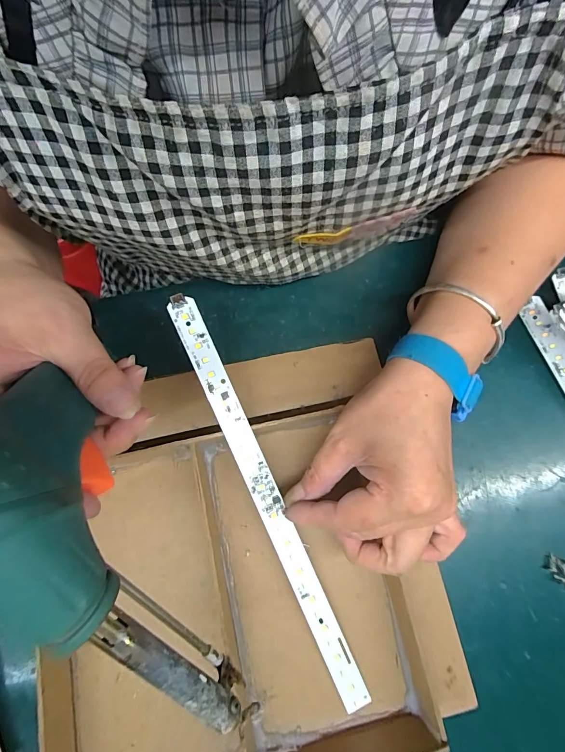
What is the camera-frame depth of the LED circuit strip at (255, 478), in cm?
24.1
